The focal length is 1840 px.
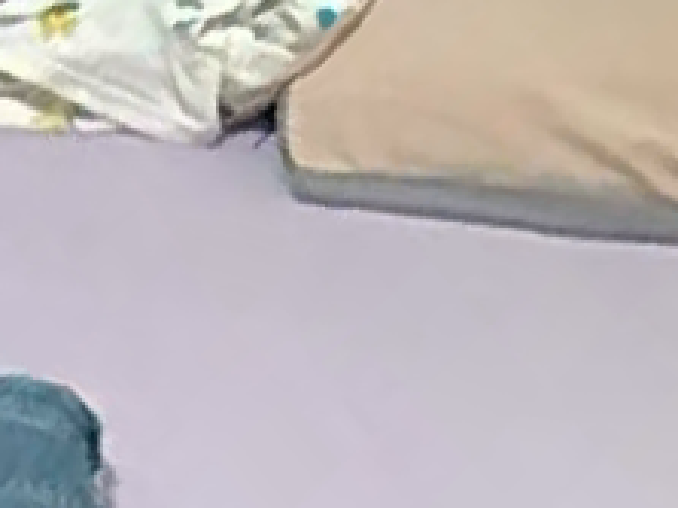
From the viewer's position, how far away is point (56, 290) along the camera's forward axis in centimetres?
105.3

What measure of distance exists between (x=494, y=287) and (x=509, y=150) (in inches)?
4.63

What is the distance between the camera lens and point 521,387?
102.6 centimetres

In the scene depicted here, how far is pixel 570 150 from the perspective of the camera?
1087 millimetres

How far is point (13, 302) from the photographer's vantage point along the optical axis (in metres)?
1.051

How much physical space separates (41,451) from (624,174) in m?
0.458

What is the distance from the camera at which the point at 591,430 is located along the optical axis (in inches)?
40.37

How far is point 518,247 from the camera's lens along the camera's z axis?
1.034 meters

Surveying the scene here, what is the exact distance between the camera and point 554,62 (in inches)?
44.61

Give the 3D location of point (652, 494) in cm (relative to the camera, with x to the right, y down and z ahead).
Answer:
(17.0, 13.1, 101.8)

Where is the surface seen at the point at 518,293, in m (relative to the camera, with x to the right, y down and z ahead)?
(0.099, 0.022, 1.032)

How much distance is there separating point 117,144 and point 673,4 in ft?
1.106

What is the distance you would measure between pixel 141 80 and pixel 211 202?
8.2 centimetres

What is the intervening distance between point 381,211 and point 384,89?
15.6 centimetres

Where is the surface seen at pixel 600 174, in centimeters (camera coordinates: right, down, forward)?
(14.7, -4.5, 105.5)

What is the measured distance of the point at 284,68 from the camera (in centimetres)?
105.8

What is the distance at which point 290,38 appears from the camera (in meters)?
1.054

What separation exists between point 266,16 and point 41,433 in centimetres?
41.5
